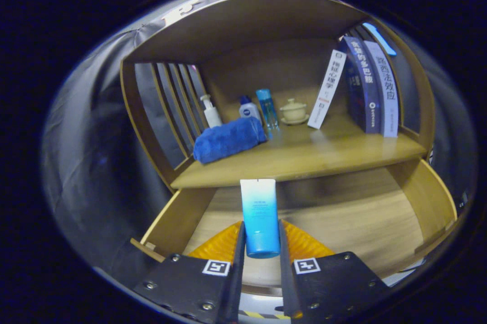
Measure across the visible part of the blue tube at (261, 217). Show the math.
Actual size ≈ 3.1 cm
Edge pixels: (243, 219), (277, 217)
Apparent size = √((277 - 243)² + (219 - 217)²) = 34 px
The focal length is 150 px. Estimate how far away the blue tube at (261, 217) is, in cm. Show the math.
Distance = focal length · actual size / apparent size = 150 · 3.1 / 34 = 13.7 cm
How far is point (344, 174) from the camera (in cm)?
33.0
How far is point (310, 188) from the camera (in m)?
0.323
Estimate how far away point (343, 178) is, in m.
0.319
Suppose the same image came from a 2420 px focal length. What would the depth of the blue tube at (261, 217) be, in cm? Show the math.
Distance = focal length · actual size / apparent size = 2420 · 3.1 / 34 = 220.6 cm
